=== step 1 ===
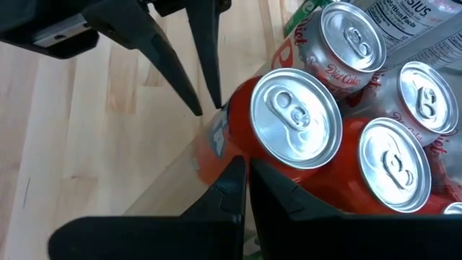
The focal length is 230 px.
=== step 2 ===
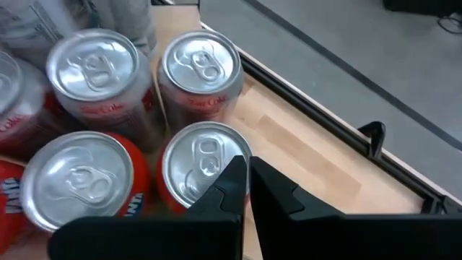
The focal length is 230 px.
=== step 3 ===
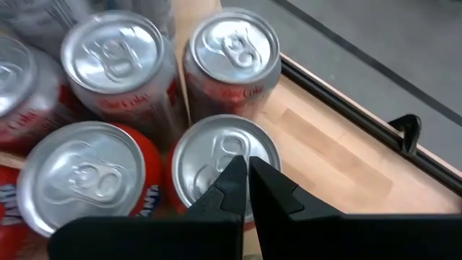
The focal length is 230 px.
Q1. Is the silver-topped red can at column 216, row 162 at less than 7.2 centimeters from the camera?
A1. no

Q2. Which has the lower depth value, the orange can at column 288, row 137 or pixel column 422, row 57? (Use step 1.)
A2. the orange can at column 288, row 137

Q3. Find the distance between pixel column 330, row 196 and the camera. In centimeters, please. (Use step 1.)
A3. 13.4 centimeters

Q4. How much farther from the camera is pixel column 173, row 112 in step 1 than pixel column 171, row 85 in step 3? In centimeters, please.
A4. 23.1 centimeters

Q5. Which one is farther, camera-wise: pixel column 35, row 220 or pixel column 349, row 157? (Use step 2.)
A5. pixel column 349, row 157

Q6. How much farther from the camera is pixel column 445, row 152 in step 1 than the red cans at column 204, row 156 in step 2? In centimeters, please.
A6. 2.6 centimeters

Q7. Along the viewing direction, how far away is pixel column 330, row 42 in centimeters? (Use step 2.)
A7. 165.5 centimeters

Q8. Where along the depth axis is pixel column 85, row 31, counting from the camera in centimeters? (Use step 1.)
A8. 15.1 centimeters

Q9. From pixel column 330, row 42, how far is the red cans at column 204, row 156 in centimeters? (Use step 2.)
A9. 179.2 centimeters

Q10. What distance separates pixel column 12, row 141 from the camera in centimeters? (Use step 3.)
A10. 12.7 centimeters

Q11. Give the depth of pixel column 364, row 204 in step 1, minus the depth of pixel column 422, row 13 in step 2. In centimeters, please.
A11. -170.2 centimeters

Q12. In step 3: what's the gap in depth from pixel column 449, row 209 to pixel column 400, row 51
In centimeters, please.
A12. 116.7 centimeters

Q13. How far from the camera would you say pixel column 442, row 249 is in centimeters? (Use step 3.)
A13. 3.7 centimeters

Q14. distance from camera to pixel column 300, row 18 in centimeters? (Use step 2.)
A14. 170.0 centimeters

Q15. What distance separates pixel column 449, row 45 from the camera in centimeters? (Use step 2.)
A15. 180.9 centimeters

